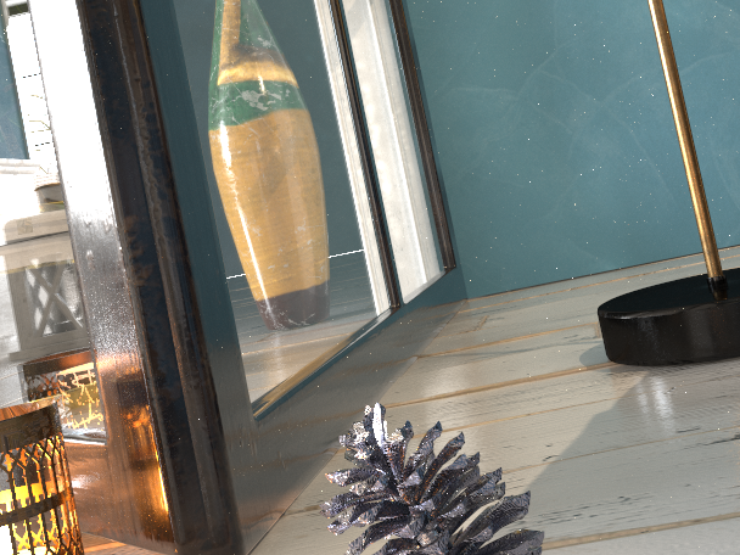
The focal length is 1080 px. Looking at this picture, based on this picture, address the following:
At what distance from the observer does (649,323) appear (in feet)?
3.02

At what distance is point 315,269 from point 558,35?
1.11 meters

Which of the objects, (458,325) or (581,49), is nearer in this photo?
(458,325)

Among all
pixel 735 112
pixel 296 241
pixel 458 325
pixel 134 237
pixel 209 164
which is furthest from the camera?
pixel 735 112

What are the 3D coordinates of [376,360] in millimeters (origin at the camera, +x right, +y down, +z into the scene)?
(7, 81, 1093)

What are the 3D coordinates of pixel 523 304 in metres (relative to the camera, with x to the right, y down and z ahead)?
(0.24, 0.04, 1.70)

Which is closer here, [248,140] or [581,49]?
[248,140]

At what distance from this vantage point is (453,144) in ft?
6.44

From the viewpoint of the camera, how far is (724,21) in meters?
1.86

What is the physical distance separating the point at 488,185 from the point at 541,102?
179 mm

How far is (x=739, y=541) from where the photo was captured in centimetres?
49

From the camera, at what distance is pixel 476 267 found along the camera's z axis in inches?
77.8

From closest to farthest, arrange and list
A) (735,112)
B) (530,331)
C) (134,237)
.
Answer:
(134,237), (530,331), (735,112)

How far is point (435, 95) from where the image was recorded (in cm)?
196

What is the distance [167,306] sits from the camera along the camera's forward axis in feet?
2.06

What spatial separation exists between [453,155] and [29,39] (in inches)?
51.6

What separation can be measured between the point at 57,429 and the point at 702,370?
1.65 feet

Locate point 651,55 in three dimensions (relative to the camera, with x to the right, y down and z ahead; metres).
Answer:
(0.51, -0.40, 1.88)

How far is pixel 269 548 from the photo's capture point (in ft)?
2.18

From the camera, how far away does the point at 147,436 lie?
64 centimetres

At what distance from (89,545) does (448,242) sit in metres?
1.20

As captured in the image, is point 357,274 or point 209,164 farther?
point 357,274

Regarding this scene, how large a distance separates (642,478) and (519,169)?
4.50 feet
